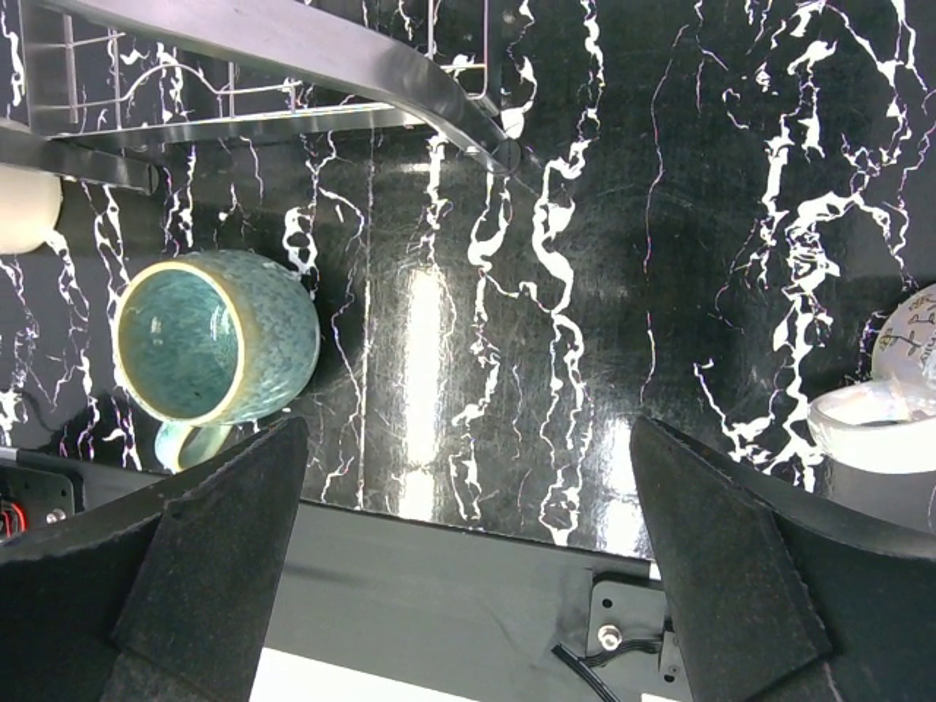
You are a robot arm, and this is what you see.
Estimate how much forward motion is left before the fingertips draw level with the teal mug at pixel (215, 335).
18.2 centimeters

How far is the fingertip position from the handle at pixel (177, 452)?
26.8 centimeters

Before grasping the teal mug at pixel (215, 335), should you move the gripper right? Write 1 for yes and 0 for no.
0

